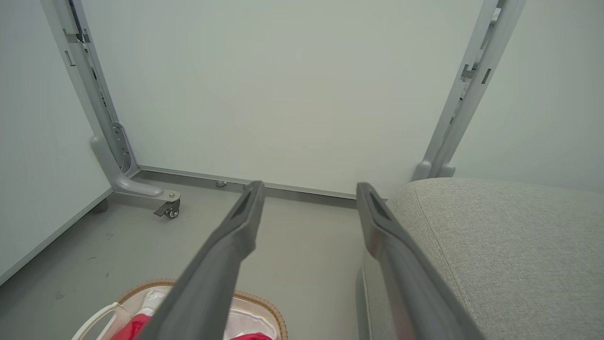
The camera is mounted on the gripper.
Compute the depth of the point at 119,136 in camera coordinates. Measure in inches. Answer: 28.7
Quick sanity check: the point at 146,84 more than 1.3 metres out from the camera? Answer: No.
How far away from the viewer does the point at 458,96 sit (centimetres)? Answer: 57.0
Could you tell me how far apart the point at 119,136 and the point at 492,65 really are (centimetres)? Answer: 106.6
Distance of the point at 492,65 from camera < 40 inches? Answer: Yes.
